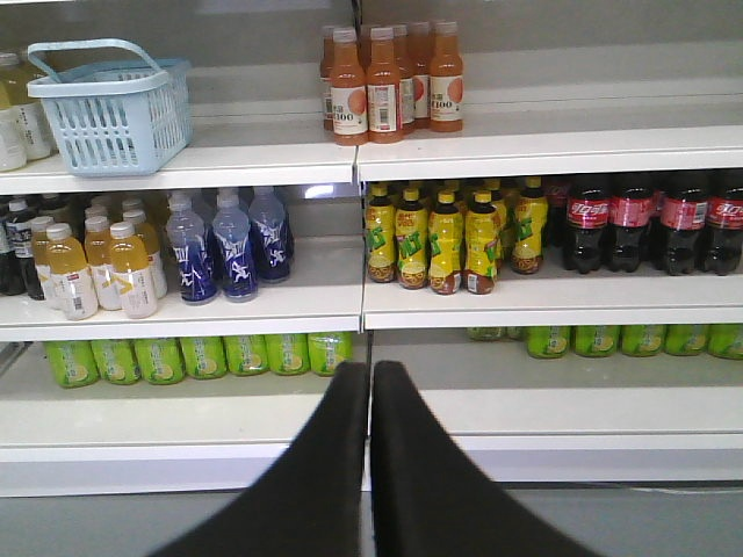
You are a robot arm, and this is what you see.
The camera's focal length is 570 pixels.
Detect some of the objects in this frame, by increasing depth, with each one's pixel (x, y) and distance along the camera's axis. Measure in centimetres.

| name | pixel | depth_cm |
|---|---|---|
| light blue plastic basket | [124, 118] | 89.8 |
| orange juice bottle | [383, 73] | 101.4 |
| orange juice bottle | [348, 95] | 101.8 |
| orange juice bottle | [404, 63] | 105.5 |
| orange juice bottle | [446, 66] | 107.2 |
| yellow bottle | [71, 275] | 107.5 |
| dark cola bottle | [721, 240] | 111.6 |
| dark cola bottle | [588, 200] | 112.0 |
| green can | [726, 340] | 127.4 |
| green can | [160, 361] | 129.0 |
| green can | [326, 351] | 129.2 |
| green can | [682, 339] | 129.2 |
| green can | [116, 363] | 130.1 |
| green can | [636, 340] | 130.1 |
| green can | [72, 363] | 130.2 |
| green can | [590, 340] | 130.3 |
| green can | [204, 357] | 130.5 |
| green can | [288, 354] | 131.0 |
| green can | [542, 341] | 131.3 |
| green can | [246, 355] | 131.4 |

